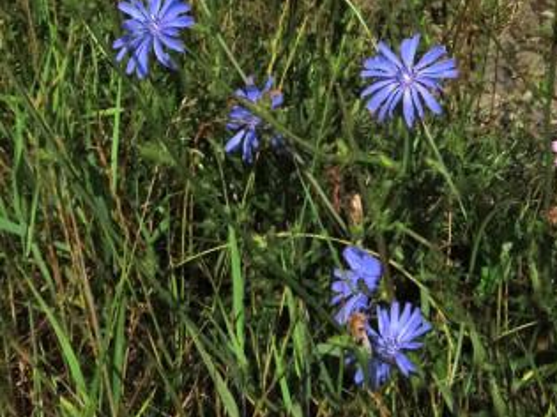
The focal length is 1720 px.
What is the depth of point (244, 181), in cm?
76.0
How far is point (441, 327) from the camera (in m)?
0.697
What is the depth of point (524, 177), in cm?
84.3
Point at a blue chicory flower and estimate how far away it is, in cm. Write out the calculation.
Pixel: (405, 80)
Opposite edges: (361, 96), (455, 62)
Size in the image = sqrt((455 - 361)**2 + (96 - 62)**2) = 100 px
Real size ~ 3.8 cm
Depth = focal length * real size / size in the image = 1720 * 3.8 / 100 = 65.4 cm
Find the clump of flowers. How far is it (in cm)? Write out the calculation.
Pixel: (375, 322)
Opposite edges: (345, 248), (402, 375)
Size in the image = sqrt((402 - 345)**2 + (375 - 248)**2) = 139 px
Real size ~ 5.1 cm
Depth = focal length * real size / size in the image = 1720 * 5.1 / 139 = 63.1 cm
